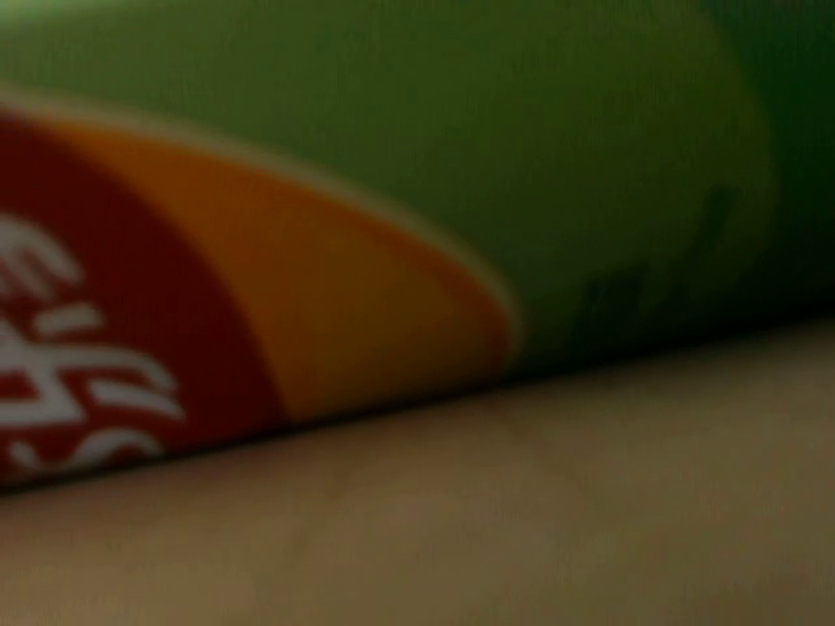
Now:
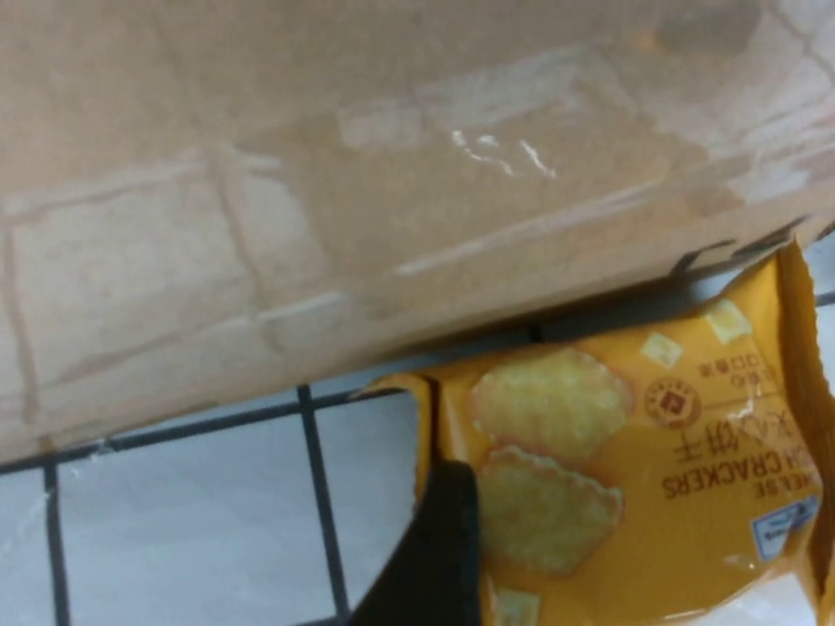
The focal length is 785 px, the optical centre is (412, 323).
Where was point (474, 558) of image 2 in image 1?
on the gripper
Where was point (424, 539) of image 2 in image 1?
on the gripper
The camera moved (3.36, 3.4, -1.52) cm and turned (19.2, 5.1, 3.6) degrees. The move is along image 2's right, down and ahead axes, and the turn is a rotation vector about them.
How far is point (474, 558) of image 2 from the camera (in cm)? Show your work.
In image 1: it moves with the camera, so can't triangulate
Estimated depth ≈ 8.6 cm
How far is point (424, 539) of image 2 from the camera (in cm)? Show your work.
In image 1: it moves with the camera, so can't triangulate
Estimated depth ≈ 8.9 cm
